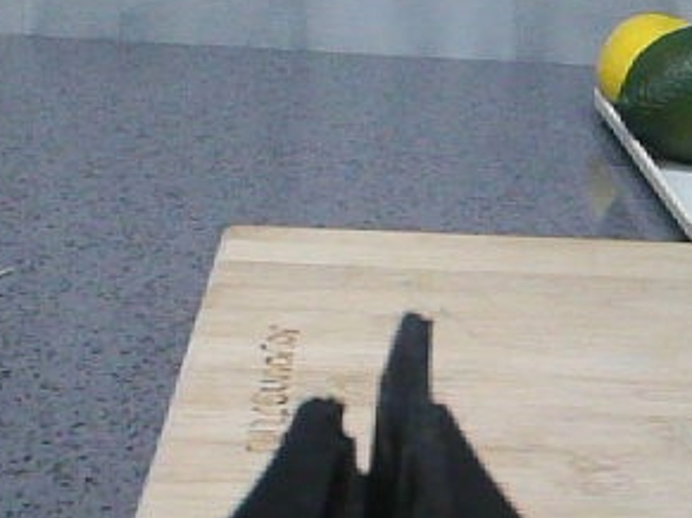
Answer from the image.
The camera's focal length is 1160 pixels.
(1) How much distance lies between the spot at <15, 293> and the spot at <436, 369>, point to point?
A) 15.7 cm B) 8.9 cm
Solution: A)
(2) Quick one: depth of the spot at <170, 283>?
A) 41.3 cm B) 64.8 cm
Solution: A)
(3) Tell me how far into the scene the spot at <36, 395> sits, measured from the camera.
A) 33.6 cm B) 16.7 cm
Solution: A)
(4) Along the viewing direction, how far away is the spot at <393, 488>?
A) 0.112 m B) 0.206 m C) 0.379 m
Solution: A)
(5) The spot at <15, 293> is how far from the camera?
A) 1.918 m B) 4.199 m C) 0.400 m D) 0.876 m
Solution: C)
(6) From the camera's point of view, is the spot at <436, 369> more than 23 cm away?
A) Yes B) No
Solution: A)
